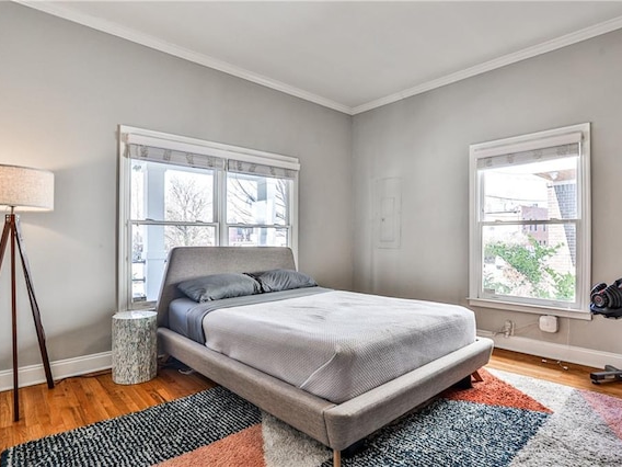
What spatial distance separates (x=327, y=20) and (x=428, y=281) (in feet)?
9.48

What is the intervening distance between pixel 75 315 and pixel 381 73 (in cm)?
374

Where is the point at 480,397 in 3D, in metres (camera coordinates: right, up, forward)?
(1.14, -1.11, 2.57)

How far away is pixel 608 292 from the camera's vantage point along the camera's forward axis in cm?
278

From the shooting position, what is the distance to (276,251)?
13.6ft

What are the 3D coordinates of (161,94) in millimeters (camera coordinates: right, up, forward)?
(-1383, 1280, 3486)

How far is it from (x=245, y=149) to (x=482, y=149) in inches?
97.7

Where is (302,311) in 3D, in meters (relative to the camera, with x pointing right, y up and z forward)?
(-0.06, -0.55, 2.67)

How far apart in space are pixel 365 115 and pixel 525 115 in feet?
6.58

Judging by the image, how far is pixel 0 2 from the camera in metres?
2.71

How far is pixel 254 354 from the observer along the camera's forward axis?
2253 mm

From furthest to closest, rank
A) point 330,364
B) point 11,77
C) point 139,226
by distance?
point 139,226
point 11,77
point 330,364

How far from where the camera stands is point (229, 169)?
12.9 feet

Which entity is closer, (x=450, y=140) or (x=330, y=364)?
(x=330, y=364)

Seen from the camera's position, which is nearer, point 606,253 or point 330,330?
point 330,330

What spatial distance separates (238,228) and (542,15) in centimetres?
331

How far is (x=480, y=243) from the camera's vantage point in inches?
156

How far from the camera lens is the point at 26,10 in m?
2.81

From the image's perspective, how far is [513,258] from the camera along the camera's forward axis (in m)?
3.76

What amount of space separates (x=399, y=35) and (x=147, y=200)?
106 inches

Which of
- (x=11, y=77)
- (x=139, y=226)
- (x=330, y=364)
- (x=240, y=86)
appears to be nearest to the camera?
(x=330, y=364)

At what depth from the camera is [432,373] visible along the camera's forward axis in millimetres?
2186

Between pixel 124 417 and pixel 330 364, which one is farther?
pixel 124 417
